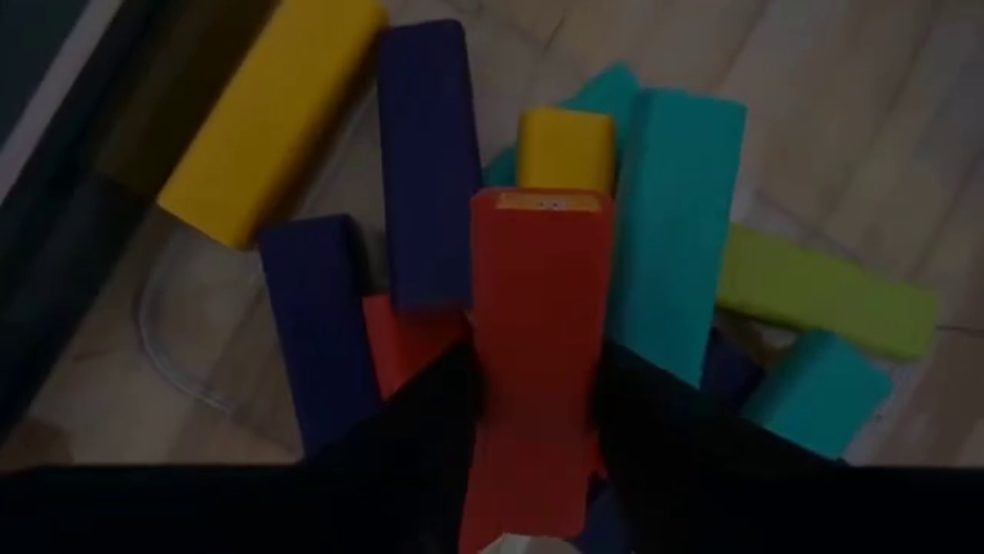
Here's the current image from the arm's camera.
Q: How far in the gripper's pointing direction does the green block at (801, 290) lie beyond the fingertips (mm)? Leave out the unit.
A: 38
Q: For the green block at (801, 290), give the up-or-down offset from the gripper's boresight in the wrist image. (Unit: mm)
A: 4 up
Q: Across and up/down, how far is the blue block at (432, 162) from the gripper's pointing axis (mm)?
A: 25 left, then 42 up
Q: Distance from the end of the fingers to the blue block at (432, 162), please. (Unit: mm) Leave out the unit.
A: 54
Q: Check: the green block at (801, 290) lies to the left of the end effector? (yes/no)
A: no
